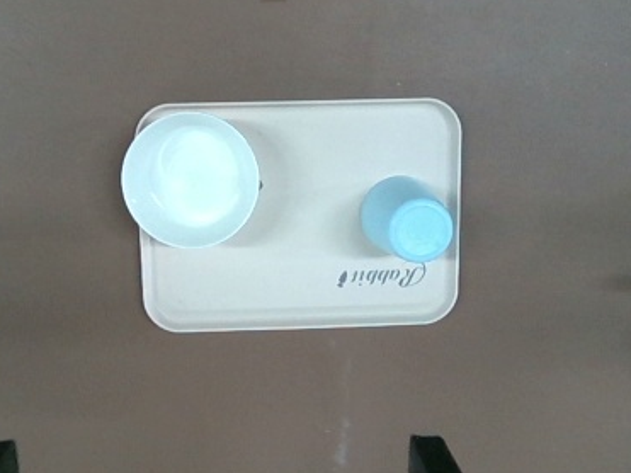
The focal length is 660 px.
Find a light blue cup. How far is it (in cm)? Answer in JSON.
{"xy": [407, 220], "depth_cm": 54.9}
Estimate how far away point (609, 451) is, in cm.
68.2
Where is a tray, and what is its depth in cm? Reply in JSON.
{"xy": [300, 266], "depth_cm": 64.2}
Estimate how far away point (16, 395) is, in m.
0.652
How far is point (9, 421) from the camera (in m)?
0.656
